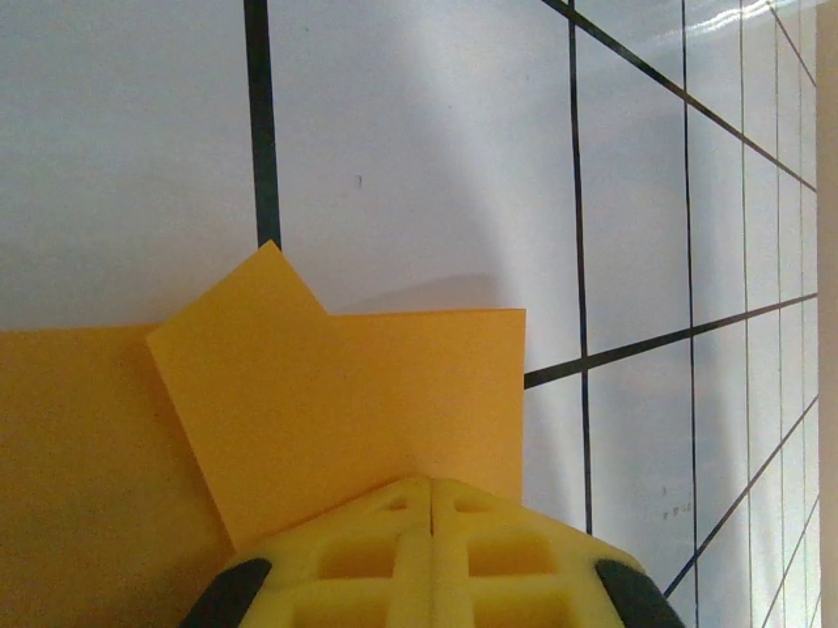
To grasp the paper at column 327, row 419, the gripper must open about 2.6 cm.
